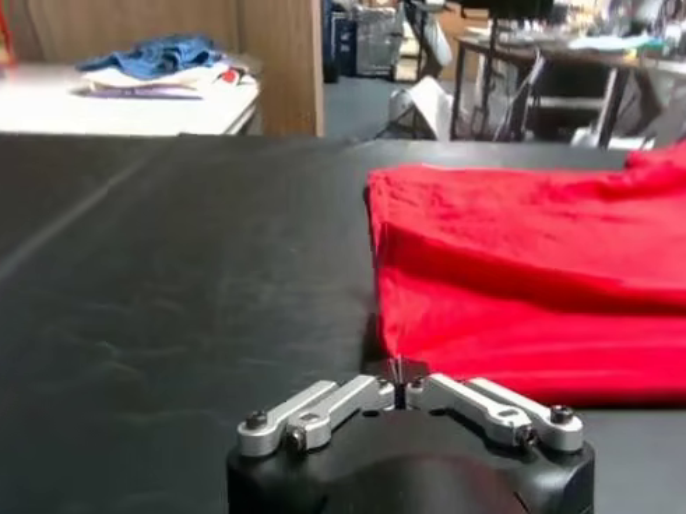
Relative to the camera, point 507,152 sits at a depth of 1.8 feet.
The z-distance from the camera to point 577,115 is 11.9 feet.
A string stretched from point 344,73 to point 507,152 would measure 19.8 feet.
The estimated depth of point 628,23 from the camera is 8.2 feet.
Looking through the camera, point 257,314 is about 0.9 feet away.
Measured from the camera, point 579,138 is 9.2 feet away.
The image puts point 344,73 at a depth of 20.1 feet.
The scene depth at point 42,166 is 1.6 feet.
